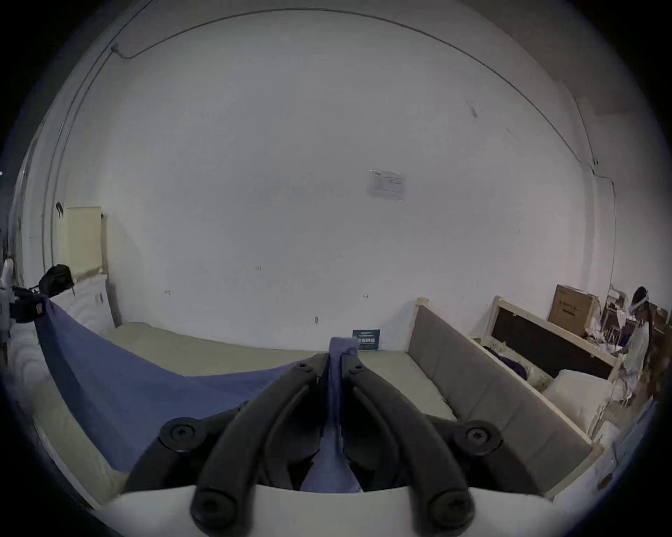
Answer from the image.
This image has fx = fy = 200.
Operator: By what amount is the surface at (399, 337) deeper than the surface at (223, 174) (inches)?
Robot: 12.6 inches
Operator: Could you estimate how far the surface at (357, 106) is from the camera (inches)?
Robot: 35.3 inches
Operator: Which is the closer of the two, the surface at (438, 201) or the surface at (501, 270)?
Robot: the surface at (438, 201)
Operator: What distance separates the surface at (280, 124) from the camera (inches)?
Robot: 34.2 inches
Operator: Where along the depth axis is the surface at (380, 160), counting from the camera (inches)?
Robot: 38.6 inches
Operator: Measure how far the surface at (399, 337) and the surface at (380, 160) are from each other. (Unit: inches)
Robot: 42.6 inches
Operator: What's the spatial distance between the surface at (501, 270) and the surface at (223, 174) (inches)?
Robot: 80.2 inches
